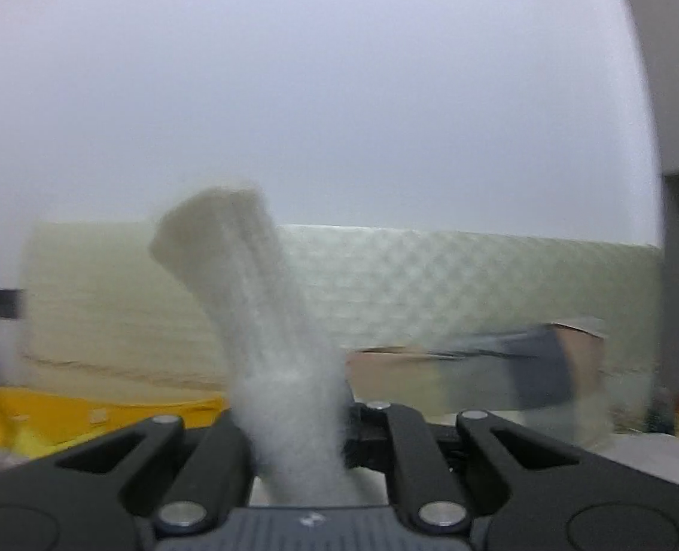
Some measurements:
What distance separates the headboard located at [427, 269] from the camera? (Unit: cm) Roughly is fine.
108 centimeters.
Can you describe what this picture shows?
A black gripper holds up a soft, fuzzy white item in front of a pale, quilted-looking panel and a plain light wall.
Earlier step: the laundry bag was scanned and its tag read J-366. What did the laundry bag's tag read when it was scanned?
J-366
Next: the spot at pixel [633, 130] or the point located at [577, 353], which is closer to the camera?
The point located at [577, 353].
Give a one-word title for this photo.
Gripping
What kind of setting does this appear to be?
Indoors, probably a bedroom
